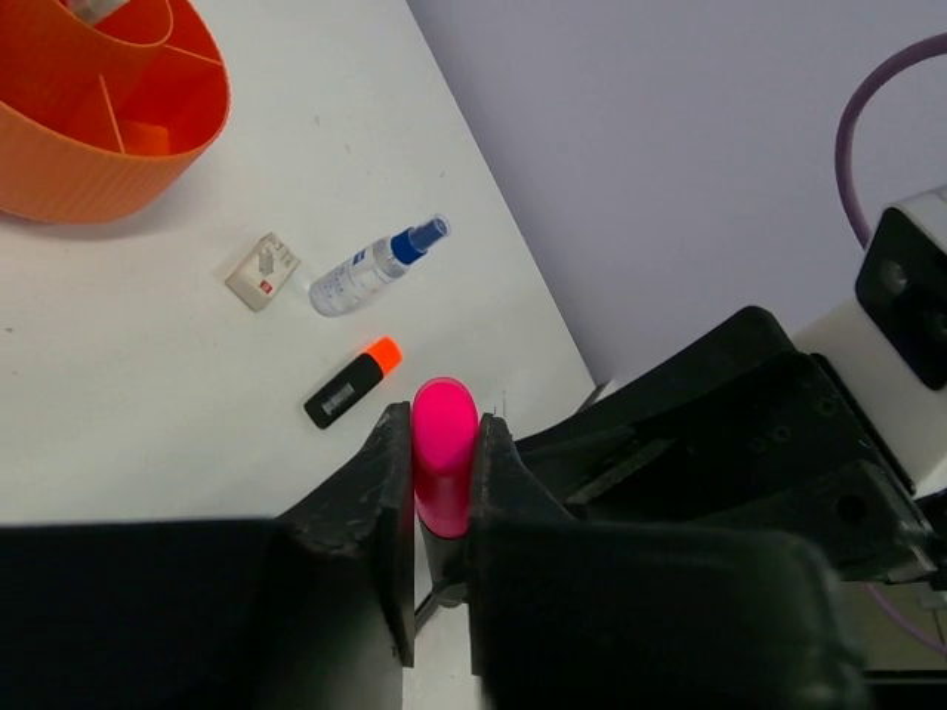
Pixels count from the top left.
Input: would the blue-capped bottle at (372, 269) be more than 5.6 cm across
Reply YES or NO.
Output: NO
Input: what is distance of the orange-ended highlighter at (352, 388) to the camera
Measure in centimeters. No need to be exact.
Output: 44 cm
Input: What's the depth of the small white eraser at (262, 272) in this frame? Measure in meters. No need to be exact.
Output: 0.41 m
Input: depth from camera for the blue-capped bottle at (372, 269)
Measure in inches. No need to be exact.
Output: 16 in
